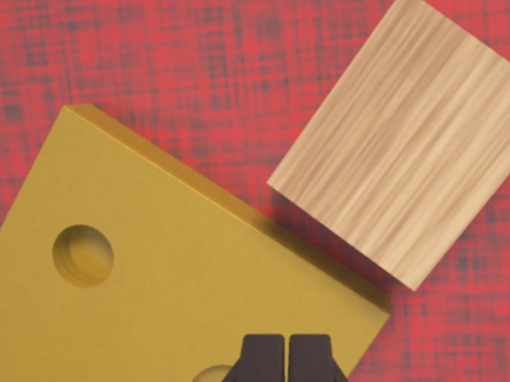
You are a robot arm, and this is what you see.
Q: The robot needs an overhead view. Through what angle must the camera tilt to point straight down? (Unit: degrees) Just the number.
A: 18
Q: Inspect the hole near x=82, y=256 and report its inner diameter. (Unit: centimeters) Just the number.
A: 2.2
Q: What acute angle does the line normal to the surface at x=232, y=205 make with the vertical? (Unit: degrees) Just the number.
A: 90
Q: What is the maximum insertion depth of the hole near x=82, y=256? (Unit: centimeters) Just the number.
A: 1.1
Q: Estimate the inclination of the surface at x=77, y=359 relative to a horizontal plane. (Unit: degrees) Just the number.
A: 0
